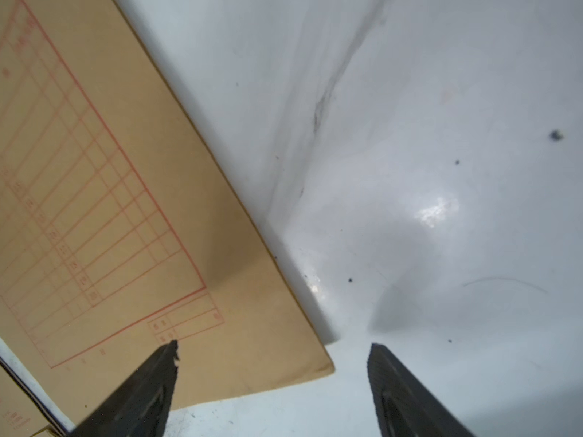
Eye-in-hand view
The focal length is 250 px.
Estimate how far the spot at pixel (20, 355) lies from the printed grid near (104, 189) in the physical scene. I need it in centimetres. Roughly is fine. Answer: Close to 18 centimetres.
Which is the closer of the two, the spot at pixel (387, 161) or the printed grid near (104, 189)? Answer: The spot at pixel (387, 161) is the nearer one.
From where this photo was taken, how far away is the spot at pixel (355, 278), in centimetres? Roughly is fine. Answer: I'd estimate 10 centimetres.
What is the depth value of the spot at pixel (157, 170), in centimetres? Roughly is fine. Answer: Close to 11 centimetres.
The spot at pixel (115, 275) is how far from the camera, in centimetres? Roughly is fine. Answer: 13 centimetres from the camera.
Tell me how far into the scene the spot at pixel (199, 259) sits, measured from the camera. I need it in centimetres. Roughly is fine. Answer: It's roughly 12 centimetres from the lens.
